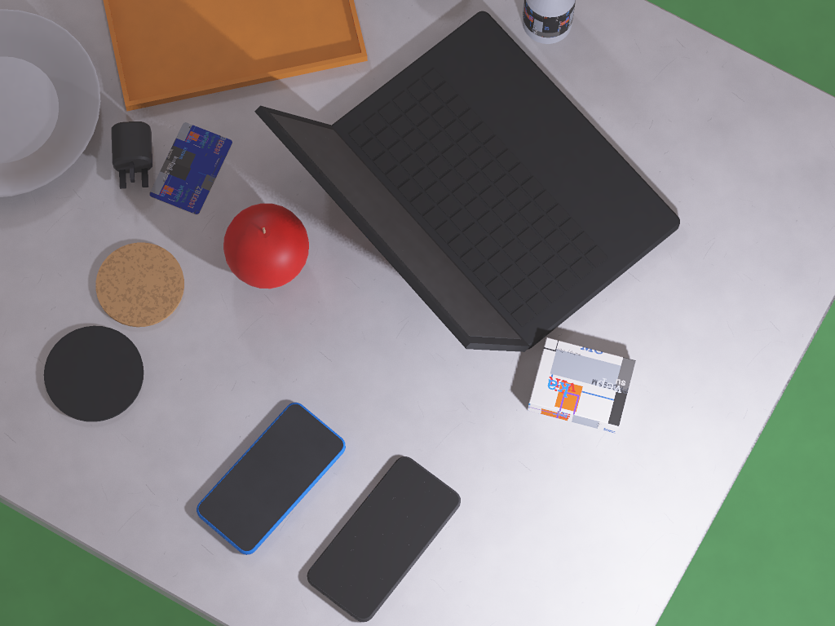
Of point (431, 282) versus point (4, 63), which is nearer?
point (431, 282)

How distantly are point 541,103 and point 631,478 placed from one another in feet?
1.289

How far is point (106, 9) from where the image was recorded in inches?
102.31

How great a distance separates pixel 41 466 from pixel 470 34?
60.9cm

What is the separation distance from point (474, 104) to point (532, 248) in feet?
0.532

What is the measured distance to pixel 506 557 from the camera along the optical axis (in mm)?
2431

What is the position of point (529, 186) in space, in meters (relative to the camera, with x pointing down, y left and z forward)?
(-0.125, -0.111, 2.538)

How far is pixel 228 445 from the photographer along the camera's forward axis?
2466mm

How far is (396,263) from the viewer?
2.336 meters

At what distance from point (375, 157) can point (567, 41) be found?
0.234m

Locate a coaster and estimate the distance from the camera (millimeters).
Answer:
[139, 284], 2513 millimeters

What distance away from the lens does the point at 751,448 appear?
8.097ft

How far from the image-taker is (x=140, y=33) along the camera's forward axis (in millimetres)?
2600

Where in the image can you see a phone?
(383,539)

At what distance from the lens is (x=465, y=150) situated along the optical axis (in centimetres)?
255.0

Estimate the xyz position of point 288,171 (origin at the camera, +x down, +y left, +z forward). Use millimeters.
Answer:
(-141, 128, 2556)

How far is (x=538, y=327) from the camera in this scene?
2.492 m

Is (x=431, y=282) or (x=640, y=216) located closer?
(x=431, y=282)
